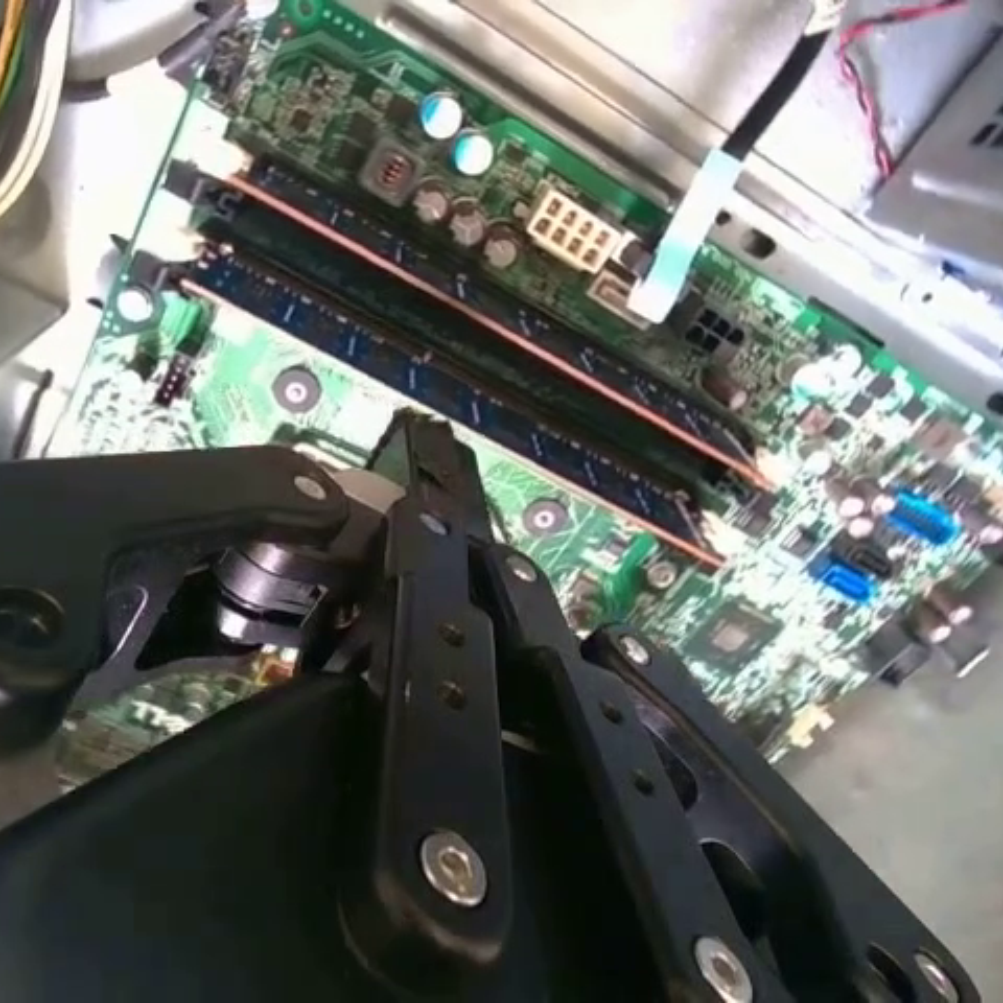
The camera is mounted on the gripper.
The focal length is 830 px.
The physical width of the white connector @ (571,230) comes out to 1.1 cm.
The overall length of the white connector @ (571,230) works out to 2.0 cm.
